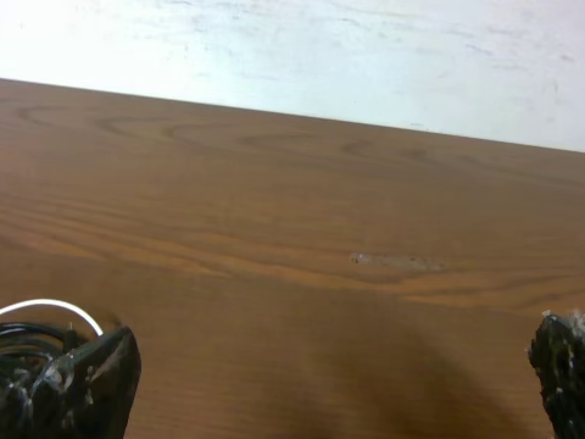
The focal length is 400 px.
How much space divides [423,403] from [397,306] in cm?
8.0

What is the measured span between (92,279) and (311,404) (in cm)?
19.6

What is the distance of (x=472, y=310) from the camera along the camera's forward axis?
315 millimetres

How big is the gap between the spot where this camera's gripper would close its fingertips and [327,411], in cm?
17.5

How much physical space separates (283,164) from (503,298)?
11.12 inches

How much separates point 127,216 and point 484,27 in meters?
0.493

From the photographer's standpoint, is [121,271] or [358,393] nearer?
[358,393]

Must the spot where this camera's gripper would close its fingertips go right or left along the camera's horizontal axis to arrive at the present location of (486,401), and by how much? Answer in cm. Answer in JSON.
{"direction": "right", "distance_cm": 12.2}

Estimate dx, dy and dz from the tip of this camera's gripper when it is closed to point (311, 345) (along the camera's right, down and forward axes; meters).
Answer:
(0.006, 0.056, 0.189)

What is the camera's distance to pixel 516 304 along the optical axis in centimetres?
32.2

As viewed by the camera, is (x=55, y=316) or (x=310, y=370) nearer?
(x=310, y=370)

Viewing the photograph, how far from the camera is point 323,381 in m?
0.262

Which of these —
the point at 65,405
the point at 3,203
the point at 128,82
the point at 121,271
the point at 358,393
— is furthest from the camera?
the point at 128,82

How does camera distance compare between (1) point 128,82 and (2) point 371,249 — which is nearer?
(2) point 371,249

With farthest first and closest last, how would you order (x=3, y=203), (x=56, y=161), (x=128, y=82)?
(x=128, y=82)
(x=56, y=161)
(x=3, y=203)

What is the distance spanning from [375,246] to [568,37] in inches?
16.06

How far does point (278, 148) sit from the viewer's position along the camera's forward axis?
0.516m

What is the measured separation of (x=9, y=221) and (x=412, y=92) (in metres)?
0.505

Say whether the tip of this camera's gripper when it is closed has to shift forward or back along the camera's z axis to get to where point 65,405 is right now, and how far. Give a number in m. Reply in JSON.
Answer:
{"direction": "back", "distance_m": 0.021}

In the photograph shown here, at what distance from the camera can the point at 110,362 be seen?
0.286 ft

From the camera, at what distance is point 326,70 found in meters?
0.566

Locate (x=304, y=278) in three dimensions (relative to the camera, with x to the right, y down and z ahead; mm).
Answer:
(11, 50, 335)

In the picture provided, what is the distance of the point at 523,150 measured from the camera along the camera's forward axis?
22.10 inches

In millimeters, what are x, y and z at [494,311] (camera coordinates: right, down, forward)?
(168, 77, 315)

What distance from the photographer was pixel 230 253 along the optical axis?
356mm

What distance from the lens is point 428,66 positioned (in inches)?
21.23

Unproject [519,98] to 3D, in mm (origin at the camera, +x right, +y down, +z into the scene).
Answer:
(329, -176, 543)
